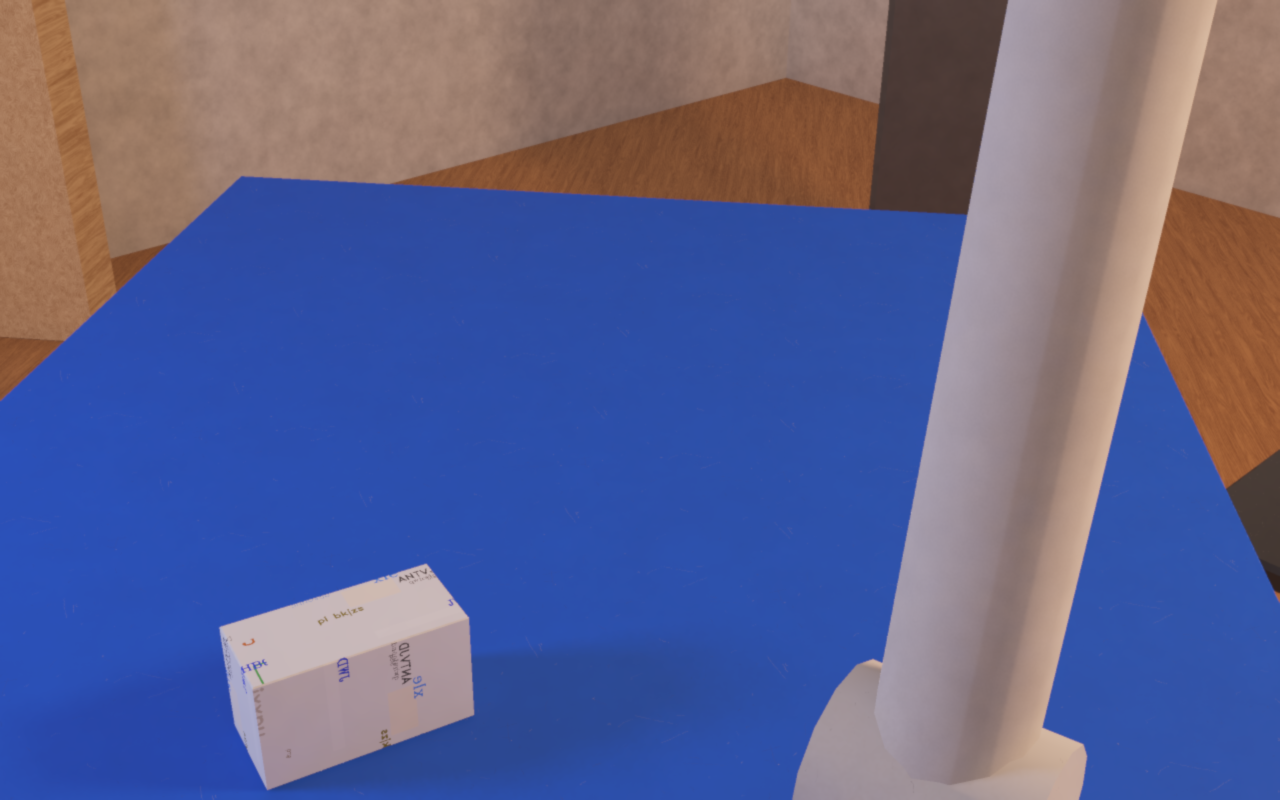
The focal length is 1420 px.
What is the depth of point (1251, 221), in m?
3.648
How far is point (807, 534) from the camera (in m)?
1.090
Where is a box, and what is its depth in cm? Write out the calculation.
Position in the image: (348, 673)
Edge pixels: (233, 711), (469, 639)
Apparent size = sqrt((469 - 233)^2 + (711 - 639)^2) = 247 px
Real size: about 14.8 cm
Distance from the camera = focal length * real size / apparent size = 1420 * 14.8 / 247 = 85.1 cm
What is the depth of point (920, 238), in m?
1.628
